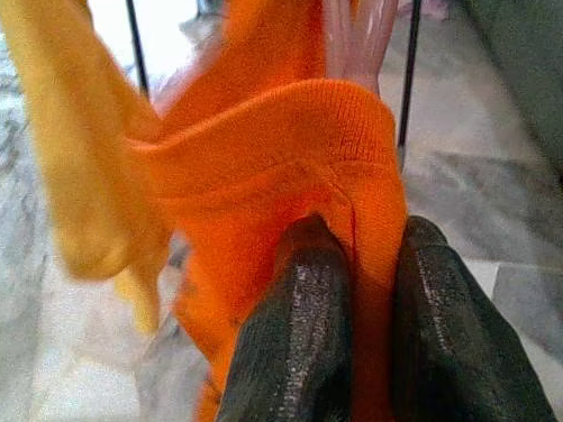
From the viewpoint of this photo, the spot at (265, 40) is eleven centimetres away.
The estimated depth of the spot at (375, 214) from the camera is seven centimetres.
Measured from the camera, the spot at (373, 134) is seven centimetres away.
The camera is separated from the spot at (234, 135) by nine centimetres.
